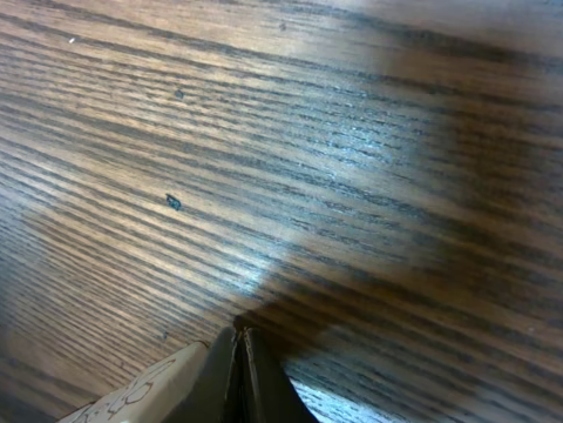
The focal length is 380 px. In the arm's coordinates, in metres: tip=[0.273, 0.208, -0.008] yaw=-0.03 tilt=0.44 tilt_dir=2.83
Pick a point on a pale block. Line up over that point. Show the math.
Pale block: pixel (142, 397)
Going straight down, the gripper lands at: (243, 340)
Offset right in the image ≈ -0.018 m
Offset up in the image ≈ -0.008 m
Image right, in the arm's axes = (cos(yaw), sin(yaw)) = (cos(-0.03), sin(-0.03)) = (1.000, -0.030)
Image up, in the arm's axes = (-sin(yaw), cos(yaw)) = (0.030, 1.000)
Move = offset right × image right + offset up × image up = -0.018 × (1.000, -0.030) + (-0.008) × (0.030, 1.000) = (-0.018, -0.007) m
New position = tip + move = (0.273, 0.208) + (-0.018, -0.007) = (0.255, 0.201) m
Distance to move = √((-0.018)² + (-0.007)²) = 0.019 m
Lined up before the move (within 0.02 m)? 0.019 < 0.02, so yes
